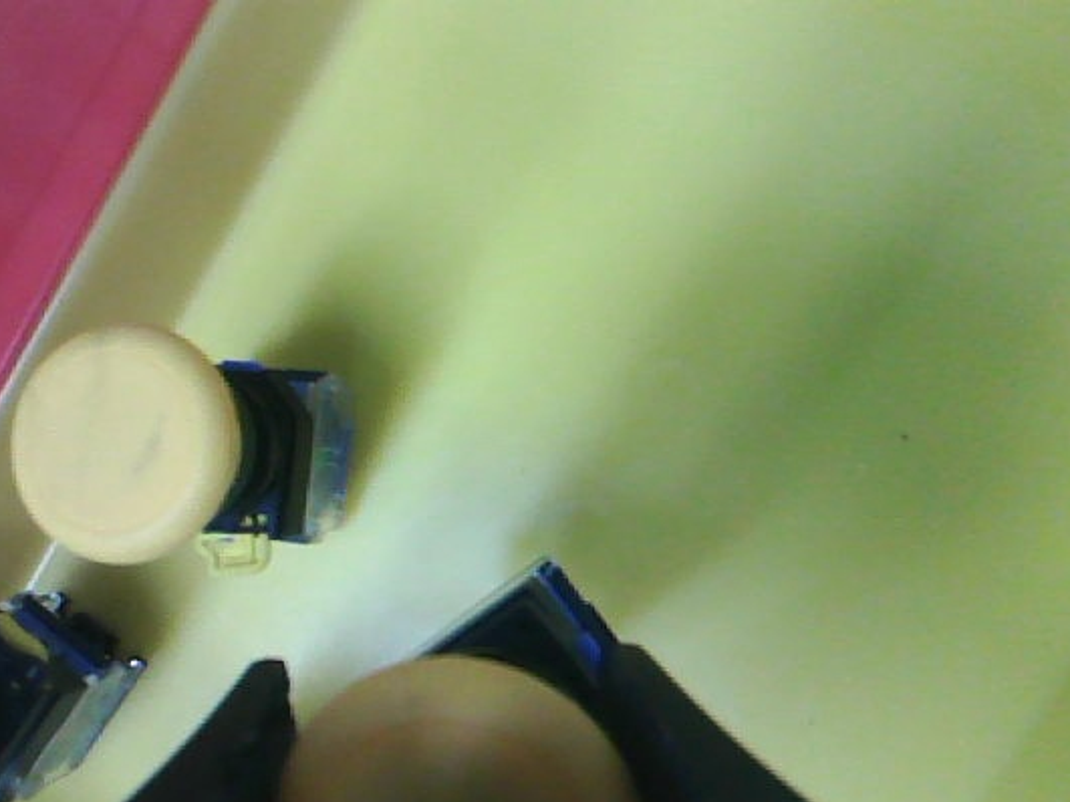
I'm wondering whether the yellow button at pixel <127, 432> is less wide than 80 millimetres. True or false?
True.
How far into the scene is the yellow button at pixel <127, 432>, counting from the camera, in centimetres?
It's about 16.2 centimetres away.
